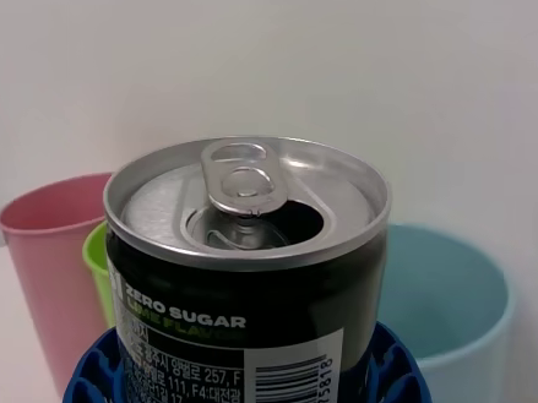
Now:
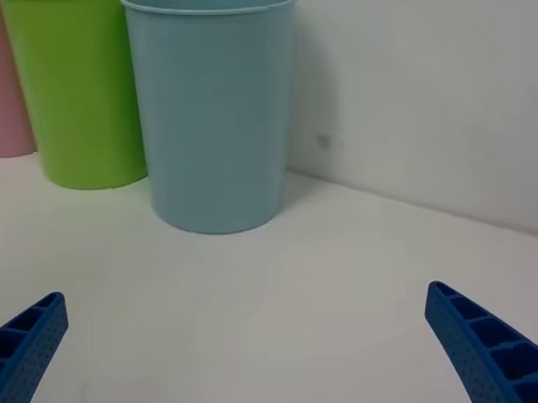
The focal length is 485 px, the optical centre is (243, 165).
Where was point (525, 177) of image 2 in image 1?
out of view
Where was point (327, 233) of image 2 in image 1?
out of view
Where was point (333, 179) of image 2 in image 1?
out of view
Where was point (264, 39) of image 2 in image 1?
[475, 394]
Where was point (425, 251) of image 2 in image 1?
out of view
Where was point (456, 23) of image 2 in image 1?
out of view
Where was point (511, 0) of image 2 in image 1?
out of view
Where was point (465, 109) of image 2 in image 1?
out of view
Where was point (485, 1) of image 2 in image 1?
out of view
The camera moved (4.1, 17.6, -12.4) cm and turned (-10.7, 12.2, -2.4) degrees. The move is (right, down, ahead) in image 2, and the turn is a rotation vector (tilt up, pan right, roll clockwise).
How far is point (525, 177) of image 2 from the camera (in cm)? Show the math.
Same point in image 1: out of view, so can't triangulate
Estimated depth ≈ 47.4 cm
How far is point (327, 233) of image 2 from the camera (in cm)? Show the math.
Same point in image 1: out of view, so can't triangulate
Estimated depth ≈ 48.9 cm
